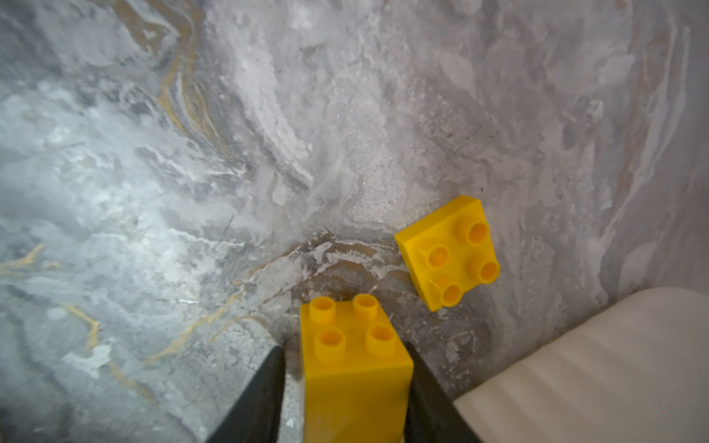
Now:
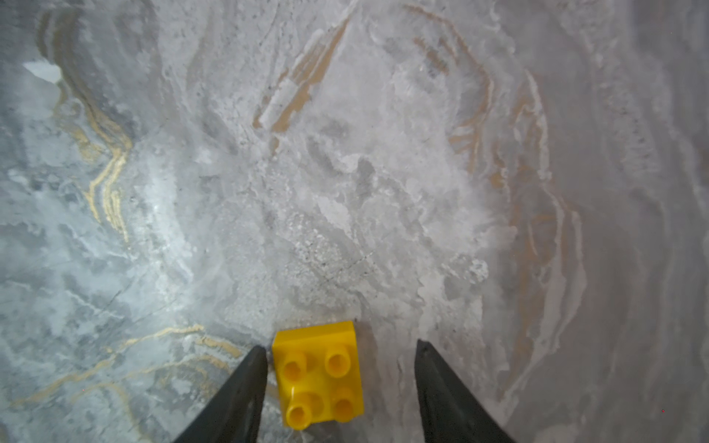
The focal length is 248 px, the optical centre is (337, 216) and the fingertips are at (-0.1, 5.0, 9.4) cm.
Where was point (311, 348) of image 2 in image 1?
[448, 226]
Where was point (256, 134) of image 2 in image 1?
out of view
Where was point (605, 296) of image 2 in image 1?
[698, 114]
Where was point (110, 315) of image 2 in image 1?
[229, 244]
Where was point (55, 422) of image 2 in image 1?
[199, 365]
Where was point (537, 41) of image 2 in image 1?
out of view
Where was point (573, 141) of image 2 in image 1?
out of view
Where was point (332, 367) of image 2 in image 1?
[473, 237]
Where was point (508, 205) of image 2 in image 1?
[629, 29]
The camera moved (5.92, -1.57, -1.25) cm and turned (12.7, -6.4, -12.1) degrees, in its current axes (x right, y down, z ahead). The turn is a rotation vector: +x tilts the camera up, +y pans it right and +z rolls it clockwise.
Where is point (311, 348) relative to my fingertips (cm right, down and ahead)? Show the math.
In image 1: (448, 226)
Lens distortion: small
Corrected for the turn = (448, 226) rotated by (-12.7, 6.4, 12.1) degrees = (478, 314)
Parallax in x = 478 - 311 = 167 px
Pixels from centre = 478 - 337 = 141 px
Depth = (focal length * move right - pixels from centre * move ahead) / parallax = (248 * 5.92 - 141 * (-1.25)) / 167 = (1468.16 - (-176.25)) / 167 = 1644.41 / 167 = 9.8 cm
Right of the camera: about -1.0 cm
Down from the camera: about 4.9 cm
From the fingertips = (right, down, depth) - fingertips = (-1.0, 4.9, 9.8) - (-0.1, 5.0, 9.4) = (-0.9, -0.1, 0.4) cm
Would the fingertips close on that exact spot? yes
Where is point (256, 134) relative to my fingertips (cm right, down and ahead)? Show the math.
In image 1: out of view, so can't triangulate
Depth by eye: about 9.6 cm
Right of the camera: about -3.1 cm
Down from the camera: about -3.0 cm
From the fingertips = (right, down, depth) - fingertips = (-3.1, -3.0, 9.6) - (-0.1, 5.0, 9.4) = (-3.0, -8.0, 0.2) cm
Would the fingertips close on that exact spot? no
